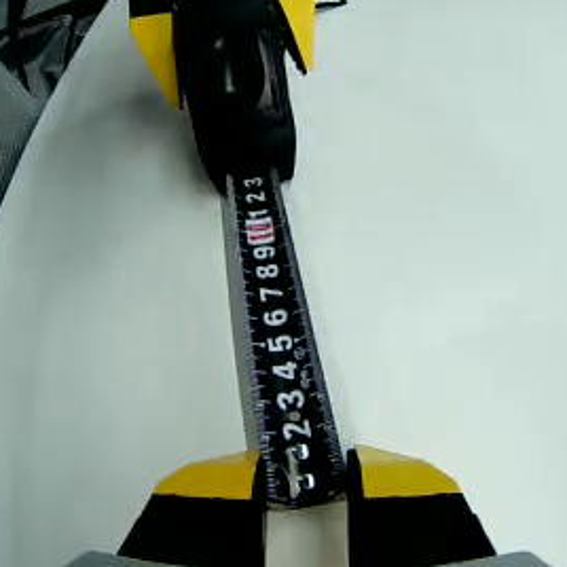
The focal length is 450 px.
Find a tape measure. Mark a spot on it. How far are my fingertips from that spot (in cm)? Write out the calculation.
Where the fingertips would meet: at (309, 447), depth ≈ 12.5 cm
Tape measure: at (288, 415), depth ≈ 12.8 cm
Forward = object depth - fingertip depth = 12.8 - 12.5 = 0.3 cm
Right of the fingertips ≈ -0.6 cm
Down from the fingertips ≈ -1.0 cm
Total distance = √(forward² + right² + down²) = √(0.3² + (-0.6)² + (-1.0)²) = 1.2 cm
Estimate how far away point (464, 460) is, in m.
0.122
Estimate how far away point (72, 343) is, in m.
0.159
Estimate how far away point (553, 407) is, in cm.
12.8
